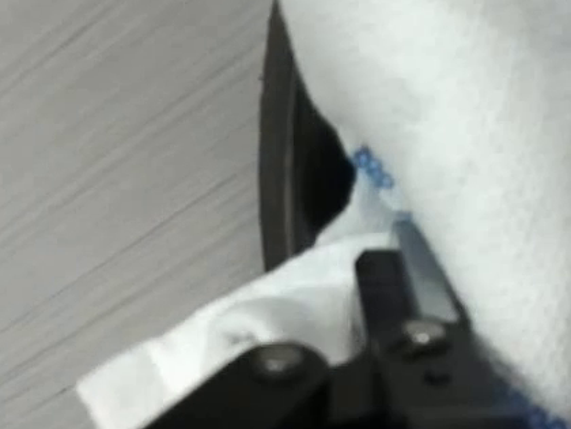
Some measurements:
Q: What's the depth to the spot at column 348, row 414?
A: approx. 4.7 inches
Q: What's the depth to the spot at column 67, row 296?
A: approx. 10.8 inches
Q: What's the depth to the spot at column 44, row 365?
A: approx. 11.1 inches
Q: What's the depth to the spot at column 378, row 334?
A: approx. 5.2 inches
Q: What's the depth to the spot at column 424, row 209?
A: approx. 5.5 inches
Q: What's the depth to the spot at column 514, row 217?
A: approx. 5.2 inches
